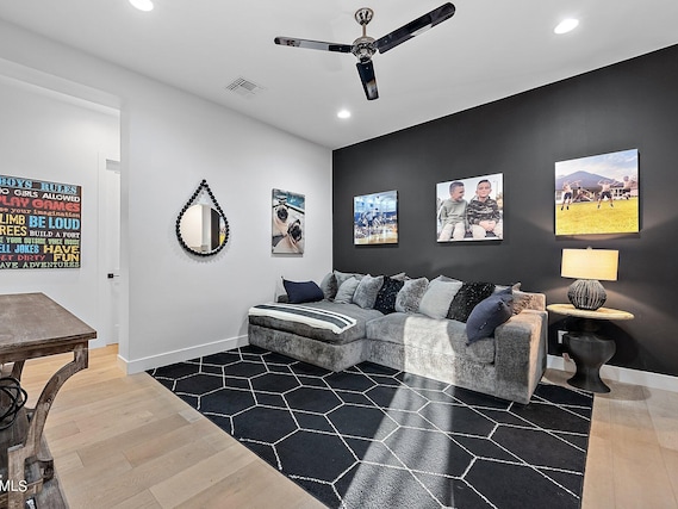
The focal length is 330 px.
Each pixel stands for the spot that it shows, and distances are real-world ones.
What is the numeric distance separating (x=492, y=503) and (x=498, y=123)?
3.61 meters

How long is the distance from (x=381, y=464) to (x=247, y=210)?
124 inches

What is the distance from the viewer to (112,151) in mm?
3925

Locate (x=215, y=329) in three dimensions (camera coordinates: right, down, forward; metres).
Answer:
(-1.43, 0.86, 3.71)

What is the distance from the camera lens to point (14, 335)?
3.51 feet

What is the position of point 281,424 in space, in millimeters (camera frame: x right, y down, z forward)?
(-389, 1146, 2200)

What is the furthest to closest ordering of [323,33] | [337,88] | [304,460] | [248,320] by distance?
[248,320]
[337,88]
[323,33]
[304,460]

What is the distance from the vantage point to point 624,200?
3.07 meters

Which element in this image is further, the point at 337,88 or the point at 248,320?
the point at 248,320

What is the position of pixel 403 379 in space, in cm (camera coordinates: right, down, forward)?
(59, 115, 307)

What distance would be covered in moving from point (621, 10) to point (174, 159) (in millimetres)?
3908

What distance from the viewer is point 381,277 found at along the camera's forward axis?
14.2 ft

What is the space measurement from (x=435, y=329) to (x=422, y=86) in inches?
96.5

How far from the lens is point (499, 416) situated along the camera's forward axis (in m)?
2.40

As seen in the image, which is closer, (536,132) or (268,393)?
(268,393)

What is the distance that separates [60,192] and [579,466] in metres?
5.07

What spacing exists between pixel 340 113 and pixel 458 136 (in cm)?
146

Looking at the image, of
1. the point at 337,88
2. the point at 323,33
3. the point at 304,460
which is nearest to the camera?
the point at 304,460

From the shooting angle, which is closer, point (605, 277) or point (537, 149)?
point (605, 277)

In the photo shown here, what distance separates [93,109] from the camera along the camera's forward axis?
3.75 m

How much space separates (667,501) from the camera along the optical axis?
163 cm

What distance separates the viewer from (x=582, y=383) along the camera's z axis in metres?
2.91

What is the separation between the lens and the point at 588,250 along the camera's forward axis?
2865mm
